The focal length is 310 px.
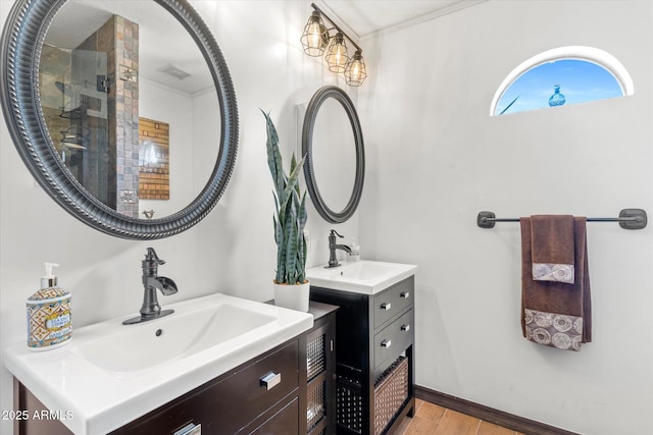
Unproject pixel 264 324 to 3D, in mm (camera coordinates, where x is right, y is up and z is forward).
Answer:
(-202, -351, 1023)

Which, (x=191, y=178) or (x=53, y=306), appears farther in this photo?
(x=191, y=178)

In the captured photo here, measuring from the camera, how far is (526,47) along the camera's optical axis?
1843 millimetres

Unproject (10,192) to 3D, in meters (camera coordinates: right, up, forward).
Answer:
(-0.81, 0.07, 0.80)

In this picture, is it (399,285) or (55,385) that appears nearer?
(55,385)

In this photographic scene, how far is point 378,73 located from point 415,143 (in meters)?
0.63

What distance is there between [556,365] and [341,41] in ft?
7.52

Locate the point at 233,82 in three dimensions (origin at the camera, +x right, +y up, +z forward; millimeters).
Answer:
(-419, 610, 1405)

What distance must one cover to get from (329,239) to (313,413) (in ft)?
3.22

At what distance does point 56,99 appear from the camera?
2.80 feet

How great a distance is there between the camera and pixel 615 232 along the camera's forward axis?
1.62 m

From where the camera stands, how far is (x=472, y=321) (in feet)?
6.54

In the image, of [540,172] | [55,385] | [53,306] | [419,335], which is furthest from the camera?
[419,335]

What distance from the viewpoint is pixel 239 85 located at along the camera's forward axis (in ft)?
4.73

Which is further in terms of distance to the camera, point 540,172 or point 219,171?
point 540,172

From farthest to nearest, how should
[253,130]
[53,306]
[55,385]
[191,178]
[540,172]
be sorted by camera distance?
[540,172] → [253,130] → [191,178] → [53,306] → [55,385]

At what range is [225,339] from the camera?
108cm

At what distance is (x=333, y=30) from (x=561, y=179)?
172cm

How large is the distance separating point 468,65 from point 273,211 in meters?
1.56

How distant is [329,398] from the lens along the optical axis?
4.31ft

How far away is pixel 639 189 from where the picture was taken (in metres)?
1.56

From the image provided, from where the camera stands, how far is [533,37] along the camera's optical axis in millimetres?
1823

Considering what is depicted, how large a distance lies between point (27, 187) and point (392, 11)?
86.8 inches
